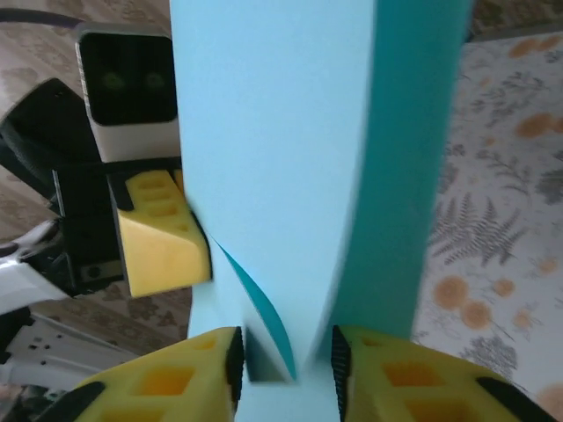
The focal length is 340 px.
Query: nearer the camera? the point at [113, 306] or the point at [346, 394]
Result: The point at [346, 394].
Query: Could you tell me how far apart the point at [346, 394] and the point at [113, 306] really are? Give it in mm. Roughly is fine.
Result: ~806mm.
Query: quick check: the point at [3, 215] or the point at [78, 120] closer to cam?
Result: The point at [78, 120].
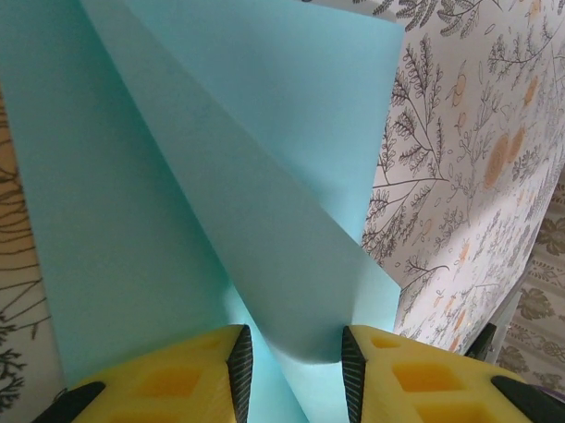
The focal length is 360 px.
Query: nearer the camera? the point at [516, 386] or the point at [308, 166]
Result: The point at [516, 386].
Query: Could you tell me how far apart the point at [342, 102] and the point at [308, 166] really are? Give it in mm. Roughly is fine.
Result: ~21mm.
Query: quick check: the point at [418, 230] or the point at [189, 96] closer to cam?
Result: The point at [189, 96].
